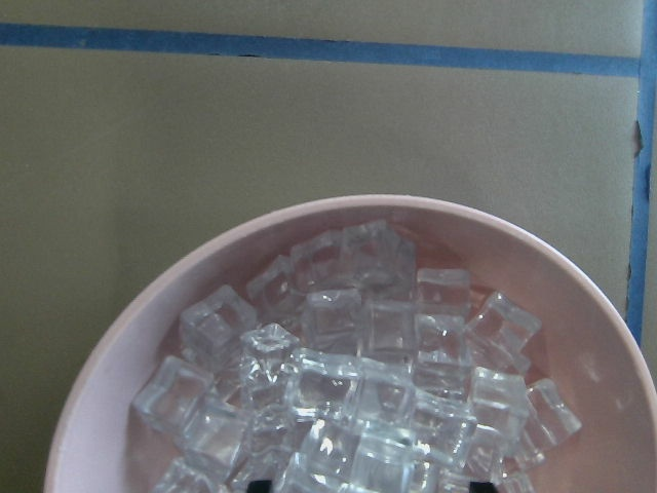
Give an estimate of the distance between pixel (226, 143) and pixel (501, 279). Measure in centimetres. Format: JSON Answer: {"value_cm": 14.2}
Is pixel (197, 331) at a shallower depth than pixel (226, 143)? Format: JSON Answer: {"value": true}
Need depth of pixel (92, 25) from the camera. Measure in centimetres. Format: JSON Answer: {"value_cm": 22.3}
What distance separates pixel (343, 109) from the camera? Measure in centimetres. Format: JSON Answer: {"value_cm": 23.9}
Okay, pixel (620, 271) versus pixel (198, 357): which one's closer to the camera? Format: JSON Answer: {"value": "pixel (198, 357)"}
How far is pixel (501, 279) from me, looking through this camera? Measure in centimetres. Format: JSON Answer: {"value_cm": 19.1}
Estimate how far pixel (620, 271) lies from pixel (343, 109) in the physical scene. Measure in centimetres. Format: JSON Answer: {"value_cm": 17.6}
